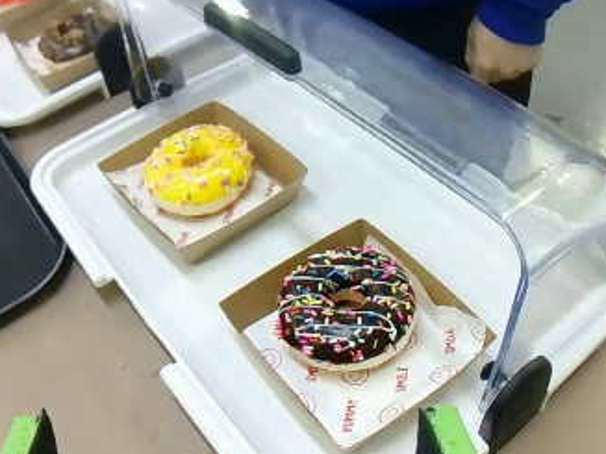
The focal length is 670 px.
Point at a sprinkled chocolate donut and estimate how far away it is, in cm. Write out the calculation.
Location: (345, 302)
Edge pixels: (280, 306), (414, 306)
Size in the image = 414 - 280 = 134 px
True size ≈ 8.9 cm
Depth = focal length * true size / size in the image = 670 * 8.9 / 134 = 44.5 cm
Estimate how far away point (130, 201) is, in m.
0.555
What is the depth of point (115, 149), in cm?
62.4
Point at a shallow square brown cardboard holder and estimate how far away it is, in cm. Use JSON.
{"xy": [275, 162], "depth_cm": 56.3}
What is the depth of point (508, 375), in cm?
36.1
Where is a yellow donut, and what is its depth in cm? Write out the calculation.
Location: (201, 167)
Edge pixels: (151, 194), (247, 146)
Size in the image = sqrt((247 - 151)^2 + (194 - 146)^2) = 107 px
True size ≈ 9.0 cm
Depth = focal length * true size / size in the image = 670 * 9.0 / 107 = 56.4 cm
